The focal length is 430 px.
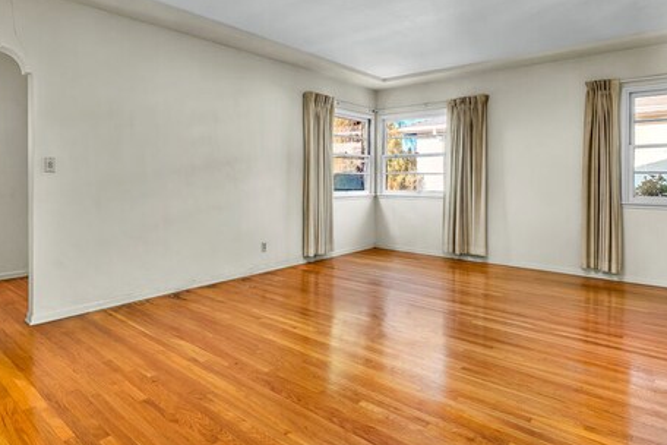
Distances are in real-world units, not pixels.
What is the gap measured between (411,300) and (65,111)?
11.8 ft

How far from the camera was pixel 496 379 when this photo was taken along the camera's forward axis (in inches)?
106

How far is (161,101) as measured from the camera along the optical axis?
413 cm

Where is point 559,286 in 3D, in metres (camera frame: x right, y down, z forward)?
(2.51, 0.69, 5.02)

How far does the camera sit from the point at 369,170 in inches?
284

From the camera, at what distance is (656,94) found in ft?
16.4

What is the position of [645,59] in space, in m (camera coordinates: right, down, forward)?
(3.52, -1.87, 4.93)

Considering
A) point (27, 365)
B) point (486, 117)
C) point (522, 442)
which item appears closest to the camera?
point (522, 442)

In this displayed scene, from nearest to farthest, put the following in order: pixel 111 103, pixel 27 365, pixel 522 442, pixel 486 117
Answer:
pixel 522 442 < pixel 27 365 < pixel 111 103 < pixel 486 117

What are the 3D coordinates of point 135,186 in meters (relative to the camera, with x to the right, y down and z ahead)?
(-1.92, -0.35, 3.98)

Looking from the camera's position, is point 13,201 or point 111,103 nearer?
point 111,103

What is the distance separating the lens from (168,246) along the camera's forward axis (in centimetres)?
433

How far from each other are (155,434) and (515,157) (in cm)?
541

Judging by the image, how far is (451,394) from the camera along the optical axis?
2504mm

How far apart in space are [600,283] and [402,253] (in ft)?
8.51

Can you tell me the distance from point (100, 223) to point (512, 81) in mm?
5371

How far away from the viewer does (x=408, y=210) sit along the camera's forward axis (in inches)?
274

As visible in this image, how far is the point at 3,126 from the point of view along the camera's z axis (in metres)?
4.64

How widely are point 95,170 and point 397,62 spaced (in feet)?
12.8

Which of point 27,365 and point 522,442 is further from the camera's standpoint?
point 27,365

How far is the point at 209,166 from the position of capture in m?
4.67

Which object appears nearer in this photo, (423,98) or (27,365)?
(27,365)

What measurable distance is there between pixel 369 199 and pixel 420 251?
1.18m
